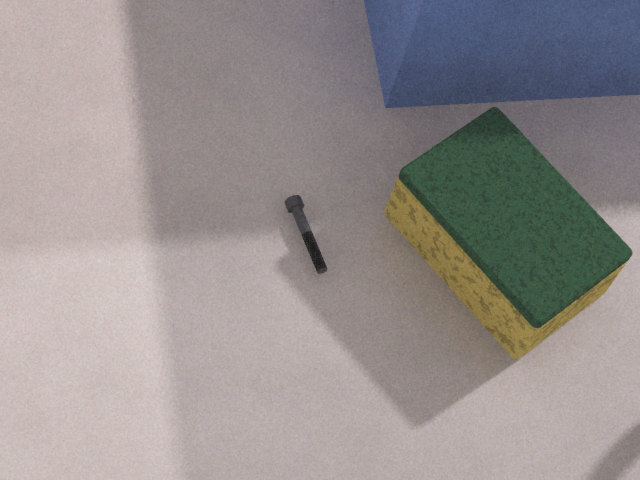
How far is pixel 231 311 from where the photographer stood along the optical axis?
0.69m

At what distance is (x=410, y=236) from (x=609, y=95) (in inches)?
5.15

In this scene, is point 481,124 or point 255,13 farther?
point 255,13

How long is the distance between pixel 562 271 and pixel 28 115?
0.791 feet

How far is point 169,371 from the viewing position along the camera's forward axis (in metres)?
0.67

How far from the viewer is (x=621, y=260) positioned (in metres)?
0.68

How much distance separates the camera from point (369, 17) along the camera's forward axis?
0.77 metres

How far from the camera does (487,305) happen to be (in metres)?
0.69

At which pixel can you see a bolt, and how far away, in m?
[305,231], 0.706 m

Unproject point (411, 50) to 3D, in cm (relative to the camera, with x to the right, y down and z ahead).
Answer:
(3.9, -8.2, 70.7)

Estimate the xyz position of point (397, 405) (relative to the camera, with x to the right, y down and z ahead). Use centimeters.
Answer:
(3.2, 6.9, 68.2)

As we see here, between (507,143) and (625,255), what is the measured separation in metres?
0.07

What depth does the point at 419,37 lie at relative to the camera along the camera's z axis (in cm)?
69.9

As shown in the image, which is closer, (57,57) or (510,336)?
(510,336)

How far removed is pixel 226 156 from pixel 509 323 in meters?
0.15

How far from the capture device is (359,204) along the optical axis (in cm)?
72.3

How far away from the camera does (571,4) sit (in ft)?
2.28
